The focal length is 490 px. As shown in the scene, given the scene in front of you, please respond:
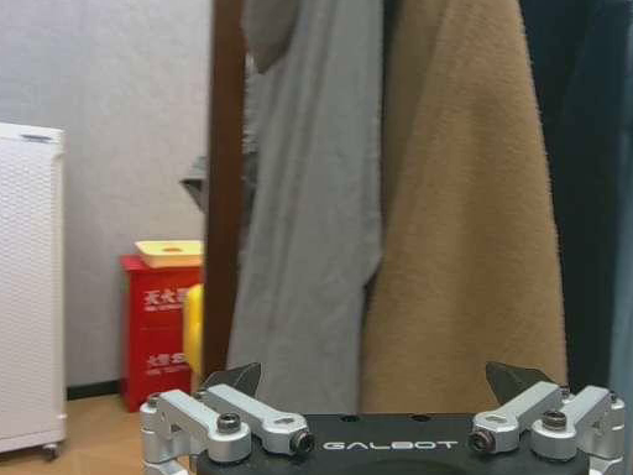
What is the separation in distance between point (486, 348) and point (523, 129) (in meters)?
0.146

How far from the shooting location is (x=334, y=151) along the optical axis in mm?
314

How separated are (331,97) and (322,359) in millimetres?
168

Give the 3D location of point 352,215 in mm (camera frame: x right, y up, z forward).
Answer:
(24, 14, 311)

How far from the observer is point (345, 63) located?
314 millimetres

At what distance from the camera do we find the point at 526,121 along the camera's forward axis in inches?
12.20

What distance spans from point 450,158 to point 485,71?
0.199 feet

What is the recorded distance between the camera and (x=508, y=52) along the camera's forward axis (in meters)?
0.313

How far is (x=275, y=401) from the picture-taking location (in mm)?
324

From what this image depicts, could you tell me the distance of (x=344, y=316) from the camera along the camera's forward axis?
0.309 meters

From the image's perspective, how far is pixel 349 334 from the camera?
309 millimetres

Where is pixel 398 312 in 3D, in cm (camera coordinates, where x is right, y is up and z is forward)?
(5.7, -5.2, 33.2)

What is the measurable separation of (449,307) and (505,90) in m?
0.147

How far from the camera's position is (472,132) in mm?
320

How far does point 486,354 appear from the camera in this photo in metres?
0.314

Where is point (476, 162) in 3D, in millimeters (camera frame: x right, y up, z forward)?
(106, 50, 319)

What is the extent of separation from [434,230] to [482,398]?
0.118m
